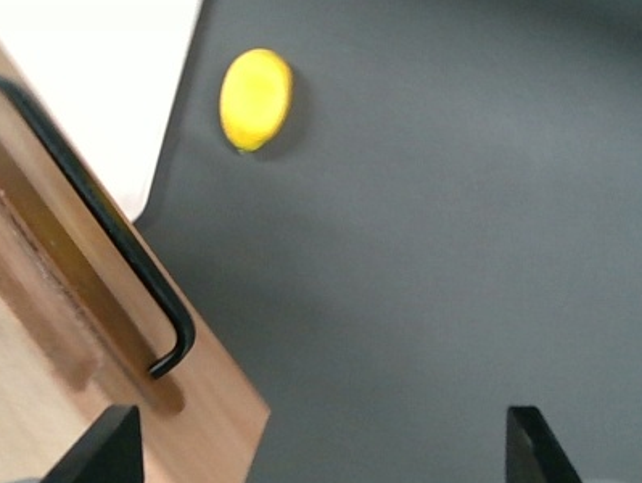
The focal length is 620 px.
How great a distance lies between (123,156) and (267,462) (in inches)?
12.42

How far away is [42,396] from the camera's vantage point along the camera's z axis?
0.326 m

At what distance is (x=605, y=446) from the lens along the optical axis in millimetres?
576

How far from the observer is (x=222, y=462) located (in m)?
0.261

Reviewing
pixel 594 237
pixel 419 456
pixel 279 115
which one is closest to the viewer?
pixel 279 115

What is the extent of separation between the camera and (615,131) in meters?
0.523

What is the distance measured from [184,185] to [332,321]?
7.15 inches

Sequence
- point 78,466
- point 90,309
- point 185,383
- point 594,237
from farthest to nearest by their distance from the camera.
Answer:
point 594,237, point 185,383, point 90,309, point 78,466

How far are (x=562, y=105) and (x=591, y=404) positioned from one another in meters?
0.277

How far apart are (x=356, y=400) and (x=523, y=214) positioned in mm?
230

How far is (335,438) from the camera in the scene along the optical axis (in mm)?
596

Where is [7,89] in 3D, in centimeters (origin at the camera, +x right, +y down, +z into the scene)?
(-11.8, -5.7, 23.5)

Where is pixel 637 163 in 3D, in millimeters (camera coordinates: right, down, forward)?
(280, -69, 527)

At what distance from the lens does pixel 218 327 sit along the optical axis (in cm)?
58.5

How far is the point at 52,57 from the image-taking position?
54.6 cm

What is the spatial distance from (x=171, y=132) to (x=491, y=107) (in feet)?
0.930

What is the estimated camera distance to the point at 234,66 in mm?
506

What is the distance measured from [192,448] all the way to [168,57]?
0.390 meters

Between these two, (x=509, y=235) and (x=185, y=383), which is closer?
(x=185, y=383)

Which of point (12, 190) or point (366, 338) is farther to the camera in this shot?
point (366, 338)

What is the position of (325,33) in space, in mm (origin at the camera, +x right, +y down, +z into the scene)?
(4, -181, 528)

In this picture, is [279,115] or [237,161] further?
[237,161]

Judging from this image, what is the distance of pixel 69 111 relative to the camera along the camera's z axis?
0.554m
